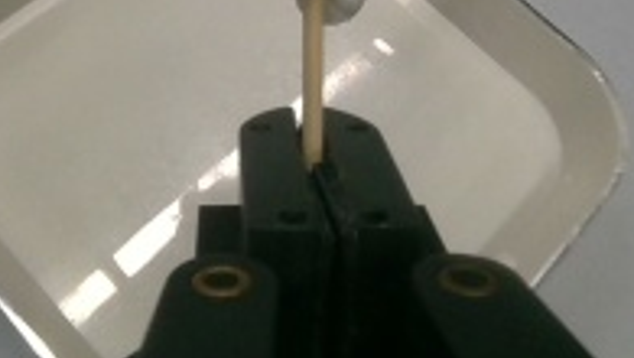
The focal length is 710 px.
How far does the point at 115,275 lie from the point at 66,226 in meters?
0.017

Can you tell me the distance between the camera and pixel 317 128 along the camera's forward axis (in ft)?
0.322

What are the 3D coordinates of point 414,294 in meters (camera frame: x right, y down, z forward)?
(0.010, 0.011, 0.074)

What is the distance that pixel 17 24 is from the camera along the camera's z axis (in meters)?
0.180

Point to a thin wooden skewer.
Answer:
(317,56)

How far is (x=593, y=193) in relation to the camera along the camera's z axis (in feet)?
0.613

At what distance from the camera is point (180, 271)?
0.074 m

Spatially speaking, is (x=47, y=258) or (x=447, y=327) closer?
(x=447, y=327)

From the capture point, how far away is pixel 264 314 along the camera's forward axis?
0.223ft

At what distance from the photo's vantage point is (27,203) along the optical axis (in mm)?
165

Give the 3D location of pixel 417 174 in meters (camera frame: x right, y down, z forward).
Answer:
(0.026, -0.002, 0.192)

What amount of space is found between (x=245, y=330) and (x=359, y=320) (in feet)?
0.065

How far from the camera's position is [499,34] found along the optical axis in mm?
205

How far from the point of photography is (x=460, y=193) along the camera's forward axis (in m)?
0.193

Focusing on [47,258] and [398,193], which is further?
[47,258]

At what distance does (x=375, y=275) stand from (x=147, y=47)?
0.126 meters

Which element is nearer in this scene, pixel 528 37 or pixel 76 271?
pixel 76 271

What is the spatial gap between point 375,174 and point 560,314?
117 millimetres
